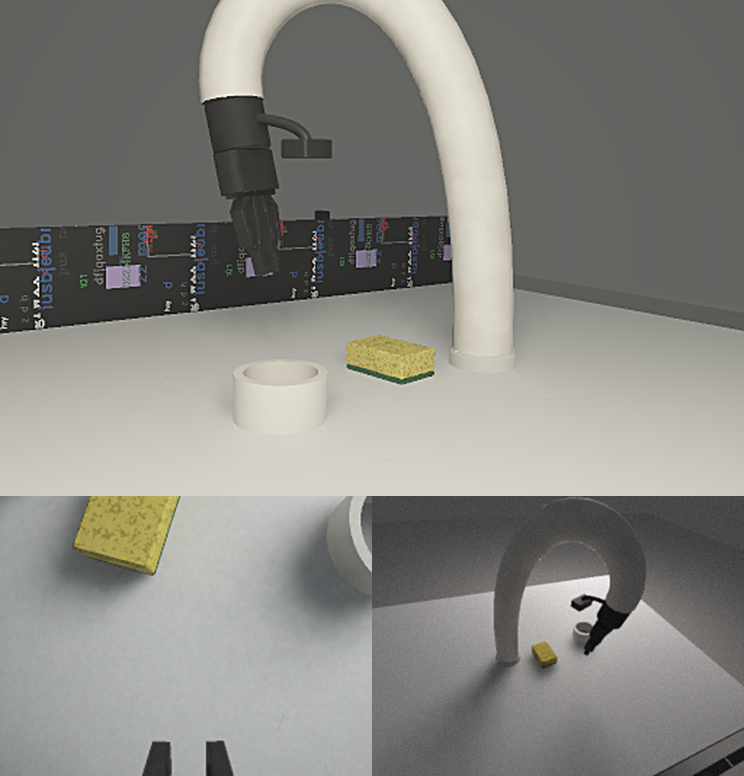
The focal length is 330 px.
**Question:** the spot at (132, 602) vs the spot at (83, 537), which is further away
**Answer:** spot at (132, 602)

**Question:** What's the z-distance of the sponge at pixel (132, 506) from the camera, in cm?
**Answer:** 22.6

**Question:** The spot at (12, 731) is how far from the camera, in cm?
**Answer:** 27.5

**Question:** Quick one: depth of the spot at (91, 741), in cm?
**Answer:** 27.1

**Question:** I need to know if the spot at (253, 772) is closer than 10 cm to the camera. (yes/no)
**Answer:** no

